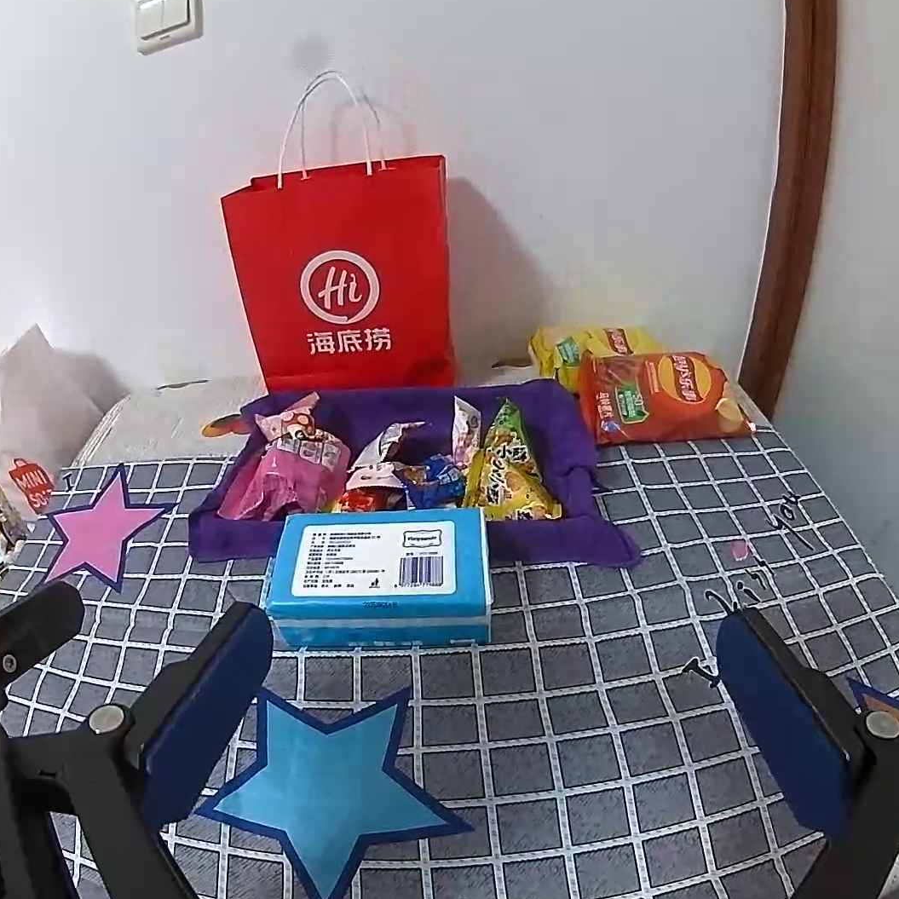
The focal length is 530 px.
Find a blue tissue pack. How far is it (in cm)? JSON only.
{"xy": [397, 577], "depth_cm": 34.6}
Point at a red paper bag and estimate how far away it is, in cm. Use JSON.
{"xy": [340, 254], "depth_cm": 48.4}
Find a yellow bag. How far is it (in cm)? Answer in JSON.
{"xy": [558, 349], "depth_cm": 60.8}
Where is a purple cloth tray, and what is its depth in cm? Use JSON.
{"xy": [354, 415], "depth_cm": 56.8}
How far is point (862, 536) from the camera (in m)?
0.566
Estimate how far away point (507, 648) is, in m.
0.363
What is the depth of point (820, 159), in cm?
51.8
